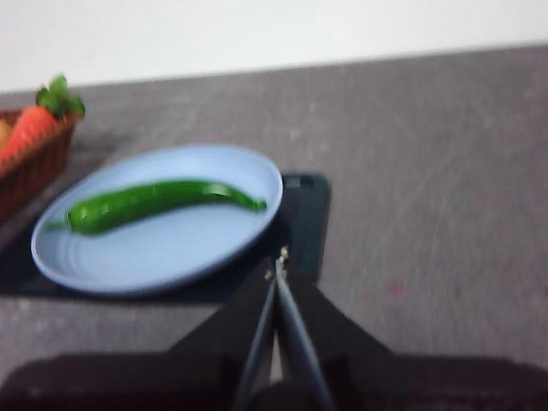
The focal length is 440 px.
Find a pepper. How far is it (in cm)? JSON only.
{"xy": [157, 202], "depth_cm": 37.6}
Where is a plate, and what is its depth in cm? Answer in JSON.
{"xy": [153, 255], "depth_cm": 34.3}
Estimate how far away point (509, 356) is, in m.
0.236
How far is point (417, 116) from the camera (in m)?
0.506
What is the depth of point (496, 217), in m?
0.333
